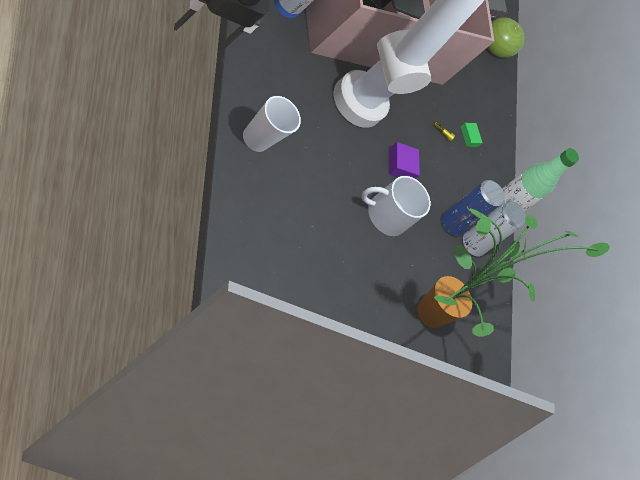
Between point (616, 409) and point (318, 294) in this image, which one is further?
point (616, 409)

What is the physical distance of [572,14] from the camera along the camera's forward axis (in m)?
5.538

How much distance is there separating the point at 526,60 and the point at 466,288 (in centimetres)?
122.1

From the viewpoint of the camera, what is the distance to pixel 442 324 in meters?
4.596

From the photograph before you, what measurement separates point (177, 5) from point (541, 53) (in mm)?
800

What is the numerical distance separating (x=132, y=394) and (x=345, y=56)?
2.491 feet

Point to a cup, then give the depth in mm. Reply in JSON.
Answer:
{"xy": [272, 124], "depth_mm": 4489}

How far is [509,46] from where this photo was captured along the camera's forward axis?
497.6 cm

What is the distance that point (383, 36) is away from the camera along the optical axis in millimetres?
4728

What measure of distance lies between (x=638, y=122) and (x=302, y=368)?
1.082m

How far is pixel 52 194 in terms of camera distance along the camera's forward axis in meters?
5.104

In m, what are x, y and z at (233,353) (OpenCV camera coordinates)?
(-0.149, 0.195, 4.406)

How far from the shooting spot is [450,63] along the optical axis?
484.0 centimetres

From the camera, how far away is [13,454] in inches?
188.30

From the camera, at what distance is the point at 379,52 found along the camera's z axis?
4645 mm

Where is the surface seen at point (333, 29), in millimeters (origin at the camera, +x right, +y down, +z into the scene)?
(25, -386, 4697)

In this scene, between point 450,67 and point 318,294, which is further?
point 450,67

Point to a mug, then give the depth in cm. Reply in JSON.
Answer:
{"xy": [397, 205], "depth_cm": 459.1}

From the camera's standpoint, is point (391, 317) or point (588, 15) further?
point (588, 15)
